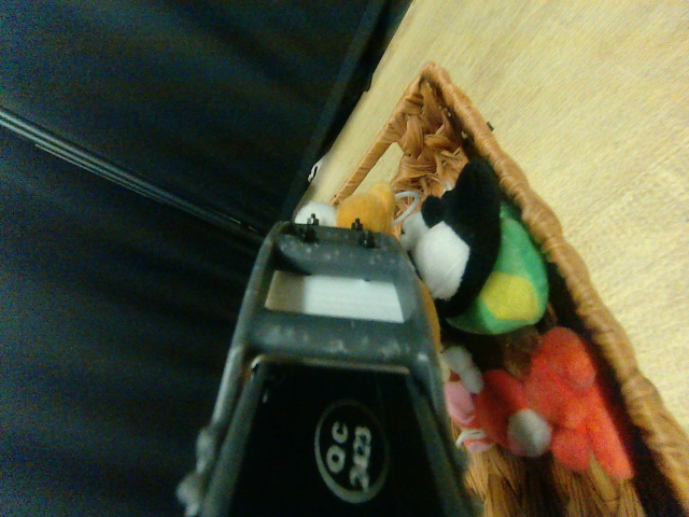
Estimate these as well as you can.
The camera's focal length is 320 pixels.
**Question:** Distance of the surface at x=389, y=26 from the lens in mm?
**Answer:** 450 millimetres

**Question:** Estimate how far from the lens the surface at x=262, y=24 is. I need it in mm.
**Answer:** 417 millimetres

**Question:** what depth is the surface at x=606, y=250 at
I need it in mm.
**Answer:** 170 millimetres

